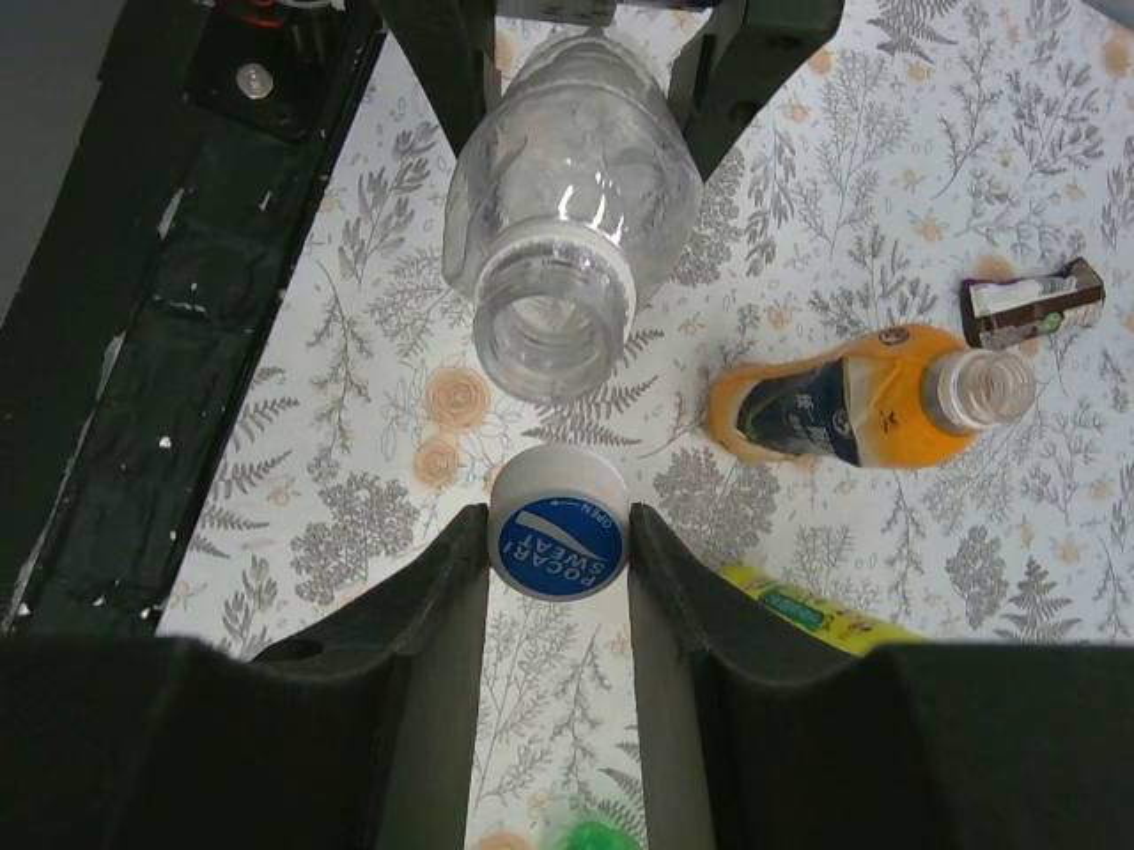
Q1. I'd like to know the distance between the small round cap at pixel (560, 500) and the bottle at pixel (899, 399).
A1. ~21.2 centimetres

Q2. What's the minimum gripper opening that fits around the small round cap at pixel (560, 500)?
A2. ~2.7 centimetres

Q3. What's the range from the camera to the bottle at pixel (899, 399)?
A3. ~28.9 centimetres

